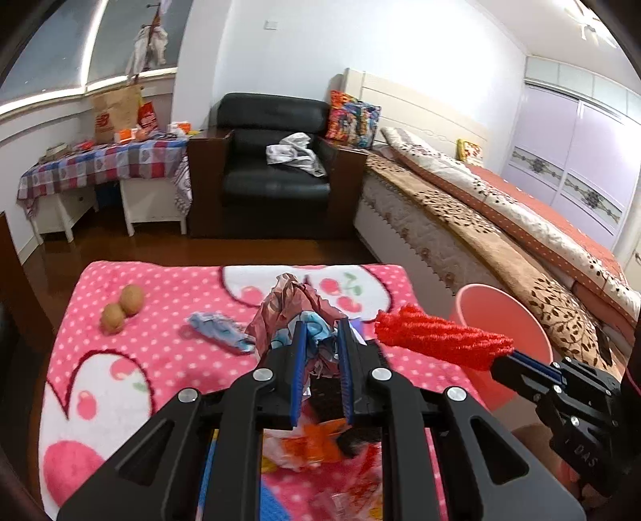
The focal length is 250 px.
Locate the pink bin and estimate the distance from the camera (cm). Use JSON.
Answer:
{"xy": [505, 321], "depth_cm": 38.3}

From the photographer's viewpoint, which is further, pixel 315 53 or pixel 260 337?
pixel 315 53

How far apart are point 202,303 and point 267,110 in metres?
1.507

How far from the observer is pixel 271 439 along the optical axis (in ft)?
0.493

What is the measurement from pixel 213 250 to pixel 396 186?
935mm

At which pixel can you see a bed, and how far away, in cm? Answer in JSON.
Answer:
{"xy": [501, 225], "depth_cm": 76.6}

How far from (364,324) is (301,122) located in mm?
1503

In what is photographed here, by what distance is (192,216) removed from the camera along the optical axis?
1.118 meters

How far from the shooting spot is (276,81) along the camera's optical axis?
1.388 m

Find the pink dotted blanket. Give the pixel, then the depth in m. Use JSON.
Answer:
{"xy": [160, 361], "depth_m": 0.206}

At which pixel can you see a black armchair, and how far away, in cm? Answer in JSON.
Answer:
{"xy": [277, 168], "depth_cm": 122.4}

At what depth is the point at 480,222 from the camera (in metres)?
0.784

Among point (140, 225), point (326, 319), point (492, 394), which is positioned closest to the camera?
point (326, 319)

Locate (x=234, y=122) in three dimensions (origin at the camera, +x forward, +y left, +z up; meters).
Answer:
(1.318, 0.551, 0.903)

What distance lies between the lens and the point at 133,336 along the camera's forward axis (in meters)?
0.215

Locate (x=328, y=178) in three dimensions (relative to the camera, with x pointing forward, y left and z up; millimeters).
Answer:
(1241, -36, 451)

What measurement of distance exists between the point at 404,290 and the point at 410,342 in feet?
0.855

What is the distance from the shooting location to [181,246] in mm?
1139

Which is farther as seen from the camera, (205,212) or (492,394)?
(205,212)

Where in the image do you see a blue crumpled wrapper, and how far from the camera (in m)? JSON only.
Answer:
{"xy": [220, 333], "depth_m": 0.238}

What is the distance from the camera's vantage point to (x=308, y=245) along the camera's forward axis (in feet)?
4.489

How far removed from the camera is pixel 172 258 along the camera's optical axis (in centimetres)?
106.0
